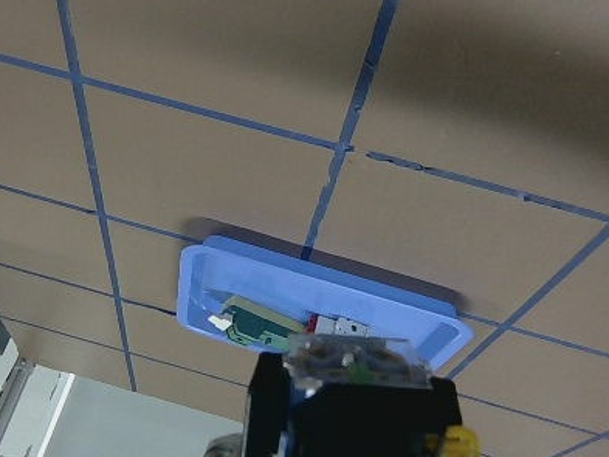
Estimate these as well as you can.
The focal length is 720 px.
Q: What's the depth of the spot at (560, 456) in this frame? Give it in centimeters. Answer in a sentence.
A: Seen from the camera, the spot at (560, 456) lies at a depth of 115.4 cm.
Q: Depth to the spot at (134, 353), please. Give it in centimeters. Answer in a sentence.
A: The distance between the lens and the spot at (134, 353) is 122.3 cm.
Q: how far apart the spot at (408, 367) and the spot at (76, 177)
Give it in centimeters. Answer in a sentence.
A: Measured in 3D, the distance from the spot at (408, 367) to the spot at (76, 177) is 62.8 cm.
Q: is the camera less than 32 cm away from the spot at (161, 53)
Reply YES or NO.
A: NO
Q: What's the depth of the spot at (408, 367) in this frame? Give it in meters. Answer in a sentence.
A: The depth of the spot at (408, 367) is 0.193 m.
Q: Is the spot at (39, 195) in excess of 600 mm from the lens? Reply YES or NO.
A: YES
